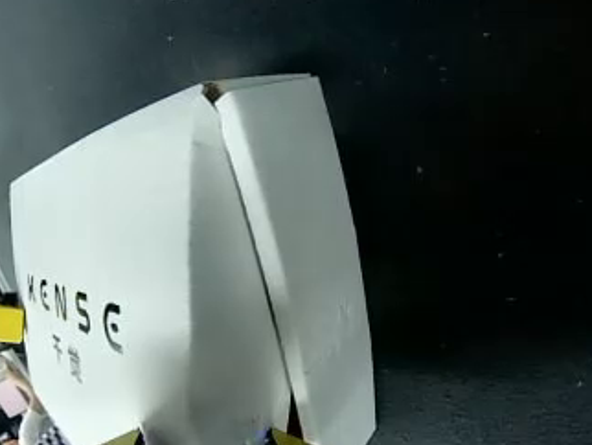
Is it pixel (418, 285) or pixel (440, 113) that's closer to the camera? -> pixel (440, 113)
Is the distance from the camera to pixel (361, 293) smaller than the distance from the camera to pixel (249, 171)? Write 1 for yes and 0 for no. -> 0
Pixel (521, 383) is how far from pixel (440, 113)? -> 3.3 inches
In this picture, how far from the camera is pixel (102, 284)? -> 4.1 inches
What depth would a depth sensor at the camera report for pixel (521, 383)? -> 4.0 inches
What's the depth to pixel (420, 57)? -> 3.6 inches
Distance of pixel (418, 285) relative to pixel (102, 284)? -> 3.8 inches
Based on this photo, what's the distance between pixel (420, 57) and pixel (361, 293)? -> 3.0 inches
